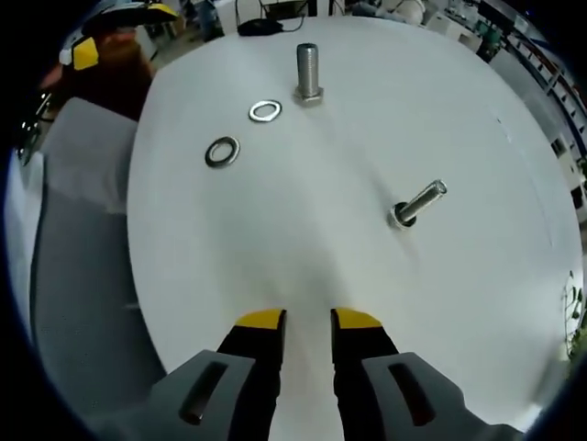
**Question:** Depth of pixel (140, 223) from the viewer? Tell me briefly.
**Answer:** Roughly 15.2 cm.

**Question:** Pixel (463, 183) — depth? Tell me briefly.
**Answer:** Maybe 14.3 cm.

**Question:** Not the pixel distance, the real one: how far is pixel (158, 298) from pixel (463, 183)? Answer in a sentence.
**Answer:** That's roughly 31.3 cm.

**Question:** Estimate how far pixel (249, 247) lies from pixel (244, 156) in the physical scene. Answer in a sentence.
**Answer:** That's roughly 8.1 cm.

